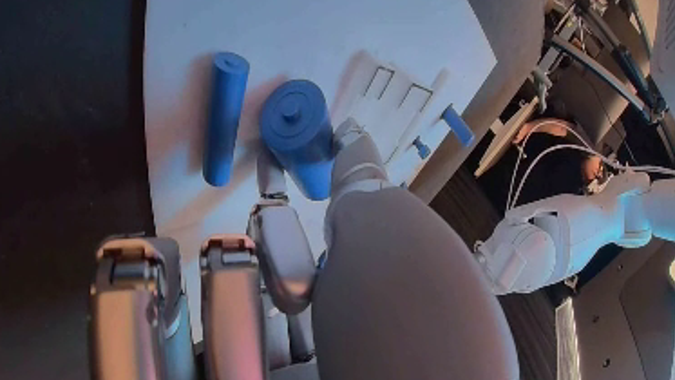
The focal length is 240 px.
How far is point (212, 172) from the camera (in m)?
0.106
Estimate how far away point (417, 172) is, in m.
0.386
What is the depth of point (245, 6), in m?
0.077
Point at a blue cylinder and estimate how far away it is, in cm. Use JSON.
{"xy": [230, 73], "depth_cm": 7.8}
